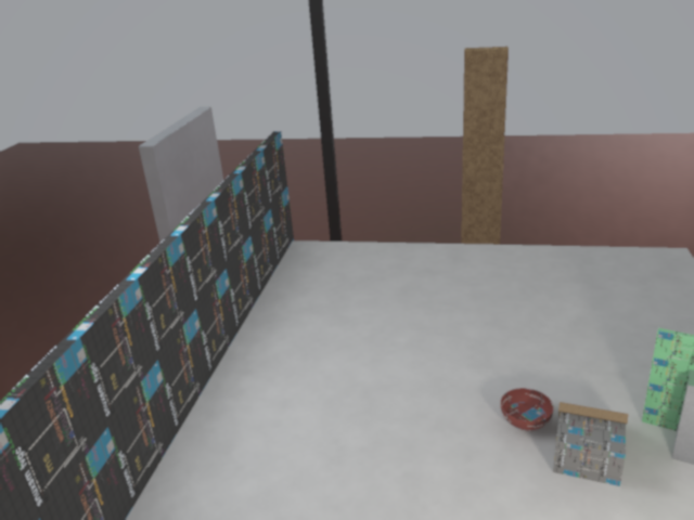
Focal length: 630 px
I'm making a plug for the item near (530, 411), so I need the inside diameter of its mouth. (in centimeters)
8.0 cm
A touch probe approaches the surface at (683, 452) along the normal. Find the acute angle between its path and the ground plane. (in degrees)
0°
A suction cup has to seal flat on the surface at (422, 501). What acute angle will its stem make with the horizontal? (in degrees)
90°
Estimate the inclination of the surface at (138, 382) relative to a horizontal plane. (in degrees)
90°
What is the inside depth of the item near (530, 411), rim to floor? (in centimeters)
2.8 cm
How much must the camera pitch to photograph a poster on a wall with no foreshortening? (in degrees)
27°
